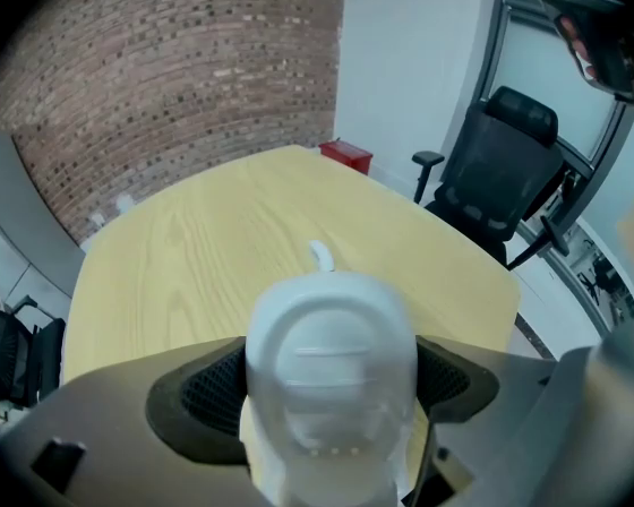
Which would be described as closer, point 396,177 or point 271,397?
point 271,397

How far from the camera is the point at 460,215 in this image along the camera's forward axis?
66.4cm

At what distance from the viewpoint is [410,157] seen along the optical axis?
1.042 metres

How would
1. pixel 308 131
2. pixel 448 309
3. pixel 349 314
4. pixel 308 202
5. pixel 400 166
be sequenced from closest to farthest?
1. pixel 349 314
2. pixel 448 309
3. pixel 308 202
4. pixel 400 166
5. pixel 308 131

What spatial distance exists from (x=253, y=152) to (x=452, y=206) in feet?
4.913

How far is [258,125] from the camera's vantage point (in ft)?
3.805

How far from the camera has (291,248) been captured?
199 millimetres

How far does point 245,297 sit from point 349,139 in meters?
1.734

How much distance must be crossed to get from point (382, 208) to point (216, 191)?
0.296 metres

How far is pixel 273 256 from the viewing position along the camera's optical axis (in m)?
0.192

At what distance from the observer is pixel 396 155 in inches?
44.31

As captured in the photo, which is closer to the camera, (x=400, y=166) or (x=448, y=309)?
(x=448, y=309)

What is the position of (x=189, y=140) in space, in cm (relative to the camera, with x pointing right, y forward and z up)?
(-92.7, 95.5, 80.7)

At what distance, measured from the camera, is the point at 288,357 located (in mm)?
80

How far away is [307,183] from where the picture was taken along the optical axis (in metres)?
0.291

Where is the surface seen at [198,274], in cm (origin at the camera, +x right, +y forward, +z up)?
(-13.6, 17.7, -2.4)

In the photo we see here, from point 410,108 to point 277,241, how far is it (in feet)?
4.337

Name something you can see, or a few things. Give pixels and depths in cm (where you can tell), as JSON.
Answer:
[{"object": "light wooden table", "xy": [191, 250], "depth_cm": 19.9}, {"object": "white soap dish", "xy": [330, 364]}]
